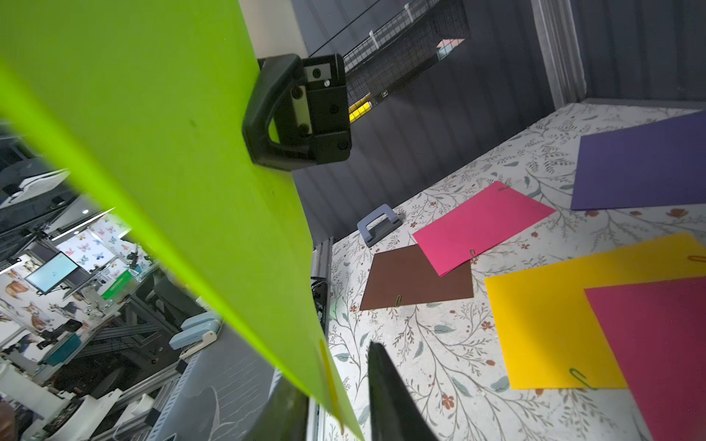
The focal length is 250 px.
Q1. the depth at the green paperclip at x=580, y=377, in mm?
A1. approx. 240 mm

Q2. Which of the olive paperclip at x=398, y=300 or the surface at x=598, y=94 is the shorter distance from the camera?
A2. the olive paperclip at x=398, y=300

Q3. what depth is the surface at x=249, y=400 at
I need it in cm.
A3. approx. 47.2 cm

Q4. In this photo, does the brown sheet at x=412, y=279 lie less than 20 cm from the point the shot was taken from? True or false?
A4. false

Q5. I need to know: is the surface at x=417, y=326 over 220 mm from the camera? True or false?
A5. true

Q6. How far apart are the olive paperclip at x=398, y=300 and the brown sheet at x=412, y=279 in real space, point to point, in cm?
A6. approx. 4.7 cm

